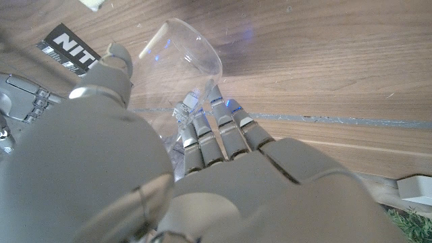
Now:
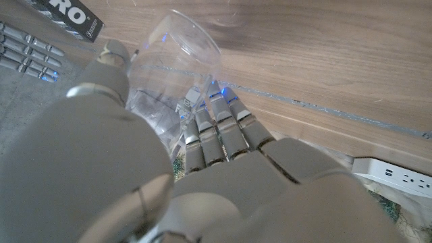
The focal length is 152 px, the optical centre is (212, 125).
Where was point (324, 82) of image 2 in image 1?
[328, 88]
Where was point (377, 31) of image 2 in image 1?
[358, 24]
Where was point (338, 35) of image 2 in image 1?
[325, 37]
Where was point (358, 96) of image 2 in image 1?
[367, 95]
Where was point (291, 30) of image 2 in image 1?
[283, 43]
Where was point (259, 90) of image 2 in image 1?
[267, 114]
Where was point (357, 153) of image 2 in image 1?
[397, 172]
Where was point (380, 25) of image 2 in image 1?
[358, 19]
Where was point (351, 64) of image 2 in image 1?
[347, 62]
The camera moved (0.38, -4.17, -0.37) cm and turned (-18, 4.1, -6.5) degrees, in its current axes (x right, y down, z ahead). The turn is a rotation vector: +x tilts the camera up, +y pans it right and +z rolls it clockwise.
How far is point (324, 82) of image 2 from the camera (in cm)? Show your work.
In image 1: (328, 88)
Lens distortion: small
With the camera's turn undone = (328, 88) rotated by (18, -4.1, 6.5) degrees = (330, 50)
Disparity in y = 50 - 82 = -32 px
Pixels from centre = 50 - 125 = -75 px
Depth = (focal length * move down - pixels from centre * move ahead) / disparity = (152 * (-4.17) - (-75) * (-0.37)) / (-32) = (-633.84 - 27.75) / (-32) = -661.59 / (-32) = 20.7 cm
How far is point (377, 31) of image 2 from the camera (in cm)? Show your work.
In image 1: (358, 24)
Lens distortion: small, but non-square pixels can throw off triangulation
Depth: about 12.5 cm
